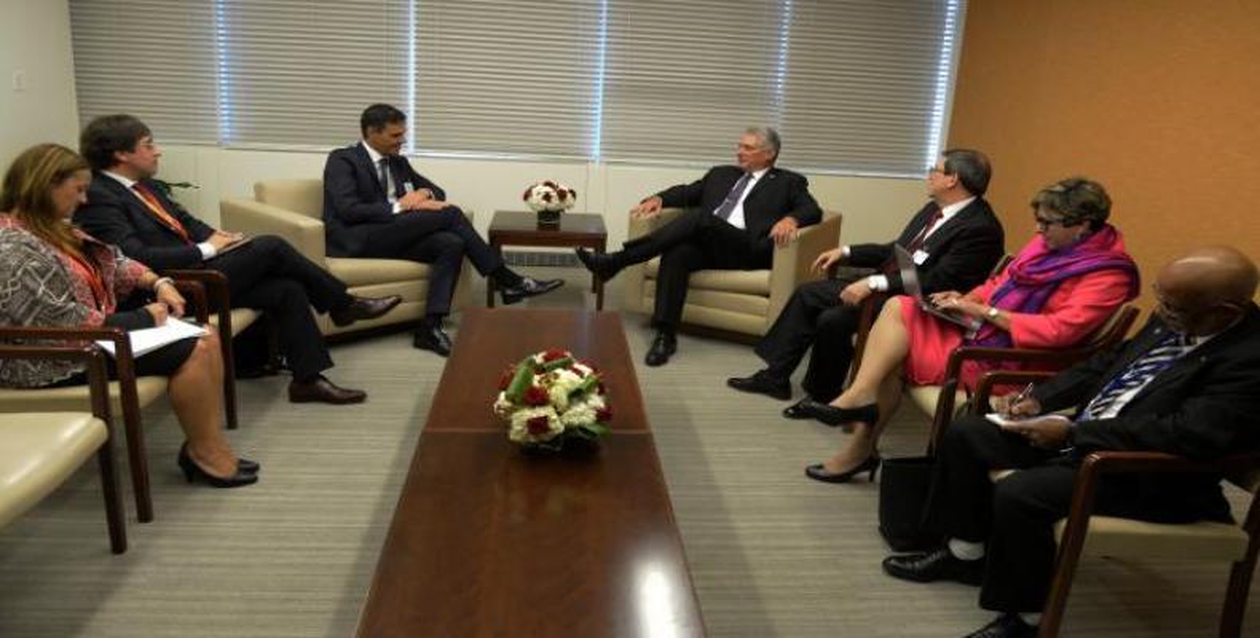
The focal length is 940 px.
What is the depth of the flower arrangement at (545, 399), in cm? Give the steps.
Endpoints: (493, 407), (610, 407)
Actual size ≈ 30.7 cm
Size in the image = 610 - 493 = 117 px
Depth = focal length * actual size / size in the image = 940 * 30.7 / 117 = 246.6 cm
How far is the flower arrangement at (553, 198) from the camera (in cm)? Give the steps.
Endpoints: (522, 196), (577, 196)
Actual size ≈ 30.4 cm
Size in the image = 577 - 522 = 55 px
Depth = focal length * actual size / size in the image = 940 * 30.4 / 55 = 519.6 cm
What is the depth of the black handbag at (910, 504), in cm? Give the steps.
Endpoints: (905, 457), (906, 551)
Actual size ≈ 28.4 cm
Size in the image = sqrt((906 - 905)^2 + (551 - 457)^2) = 94 px
Depth = focal length * actual size / size in the image = 940 * 28.4 / 94 = 284.0 cm
